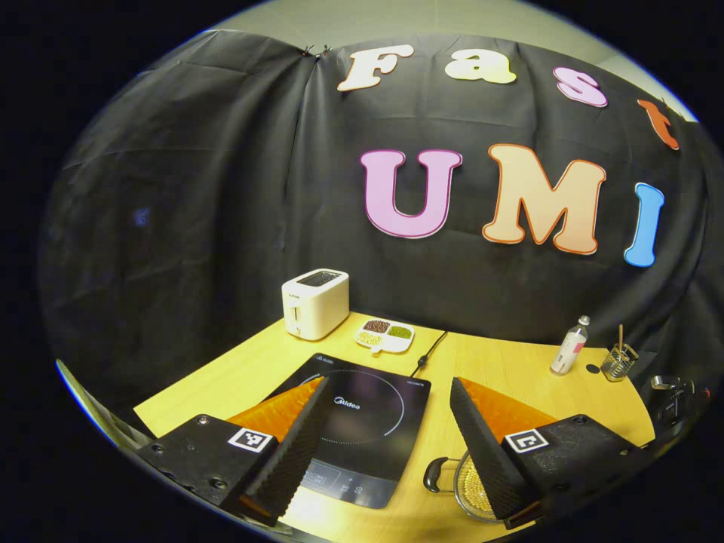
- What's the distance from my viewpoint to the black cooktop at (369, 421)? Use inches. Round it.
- 12 in
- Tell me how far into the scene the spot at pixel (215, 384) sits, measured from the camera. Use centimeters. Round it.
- 40 cm
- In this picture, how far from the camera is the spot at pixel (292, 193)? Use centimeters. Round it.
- 80 cm
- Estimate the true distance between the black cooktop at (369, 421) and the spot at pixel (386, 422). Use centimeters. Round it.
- 3 cm
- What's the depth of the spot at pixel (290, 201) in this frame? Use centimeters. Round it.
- 81 cm
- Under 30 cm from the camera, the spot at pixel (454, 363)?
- no
